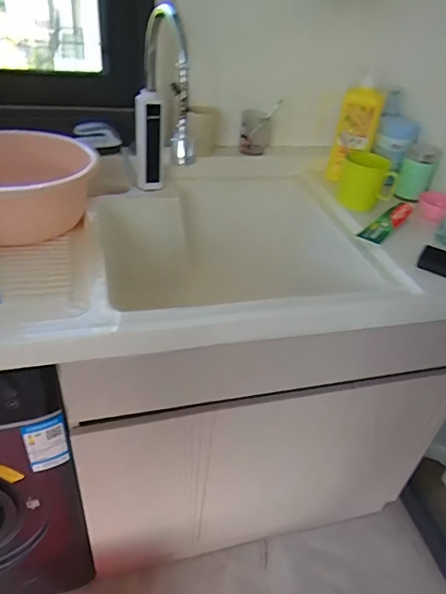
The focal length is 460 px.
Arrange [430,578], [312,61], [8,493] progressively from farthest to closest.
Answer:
[430,578]
[312,61]
[8,493]

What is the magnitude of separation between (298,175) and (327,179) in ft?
0.27

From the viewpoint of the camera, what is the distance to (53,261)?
828 millimetres

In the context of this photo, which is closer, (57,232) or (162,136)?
(57,232)

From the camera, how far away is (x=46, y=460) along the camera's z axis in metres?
0.82

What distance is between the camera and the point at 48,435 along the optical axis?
0.79 meters

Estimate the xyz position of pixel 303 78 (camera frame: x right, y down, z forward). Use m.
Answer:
(0.189, -0.512, 1.071)

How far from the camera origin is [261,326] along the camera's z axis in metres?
0.75

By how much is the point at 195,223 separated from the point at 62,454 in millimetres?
613

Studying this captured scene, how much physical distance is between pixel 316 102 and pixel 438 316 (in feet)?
1.95

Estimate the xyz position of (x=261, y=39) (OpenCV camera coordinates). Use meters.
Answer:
(0.090, -0.609, 1.079)

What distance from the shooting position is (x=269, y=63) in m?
1.13

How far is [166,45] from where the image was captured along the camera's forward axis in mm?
959

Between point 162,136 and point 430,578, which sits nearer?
point 162,136

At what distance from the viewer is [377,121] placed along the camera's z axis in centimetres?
106.6

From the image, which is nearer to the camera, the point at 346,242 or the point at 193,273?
the point at 346,242

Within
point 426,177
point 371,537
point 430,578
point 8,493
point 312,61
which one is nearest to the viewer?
point 8,493

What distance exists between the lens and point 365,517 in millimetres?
1485

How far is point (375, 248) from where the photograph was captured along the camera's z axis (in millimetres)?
931

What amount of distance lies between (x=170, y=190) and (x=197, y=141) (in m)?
0.18

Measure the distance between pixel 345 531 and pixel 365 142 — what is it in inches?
46.84

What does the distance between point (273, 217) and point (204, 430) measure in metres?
0.61

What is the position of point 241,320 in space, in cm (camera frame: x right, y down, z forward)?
(2.9, 3.8, 73.8)
